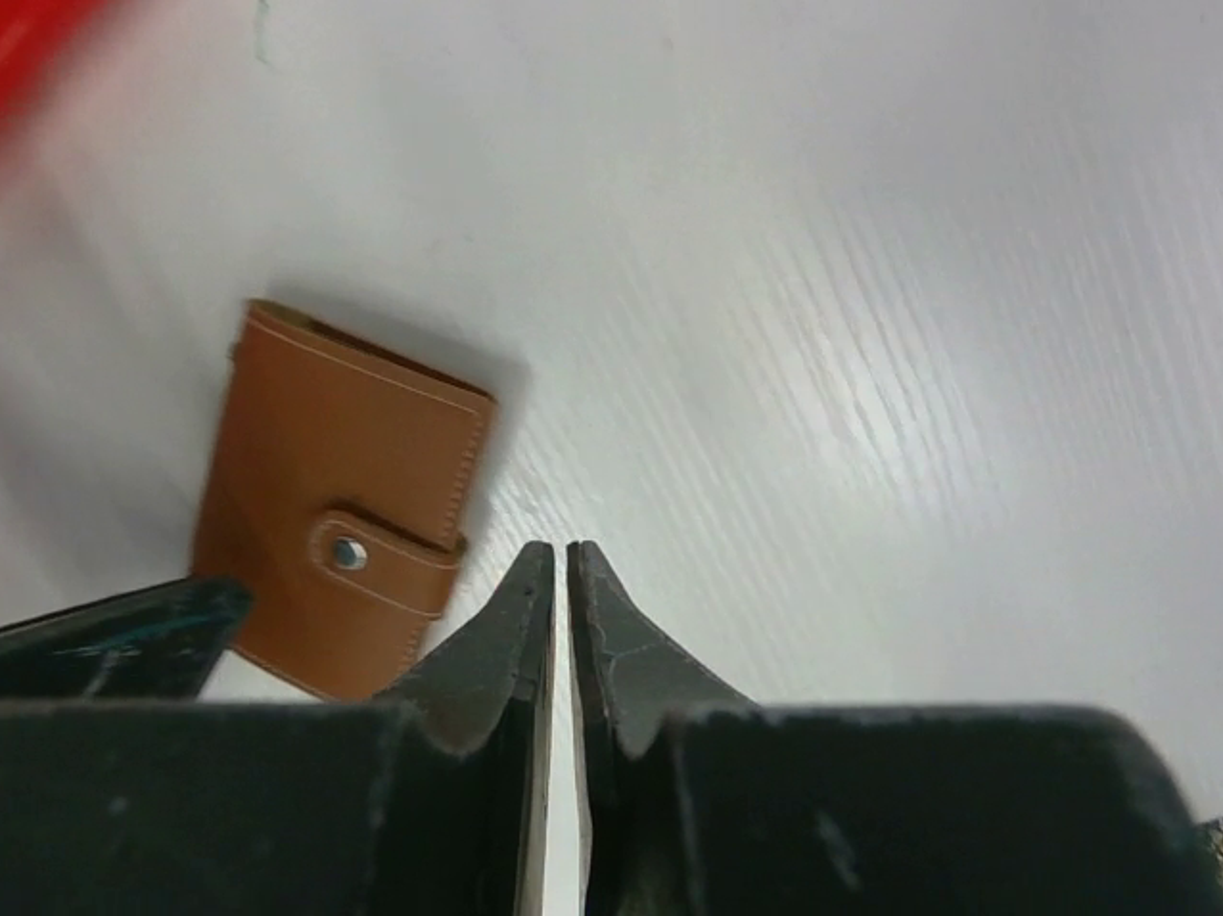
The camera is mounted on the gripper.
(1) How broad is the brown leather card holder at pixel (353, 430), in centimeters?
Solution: 7.6 centimeters.
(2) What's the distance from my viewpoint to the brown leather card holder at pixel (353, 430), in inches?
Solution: 8.7 inches.
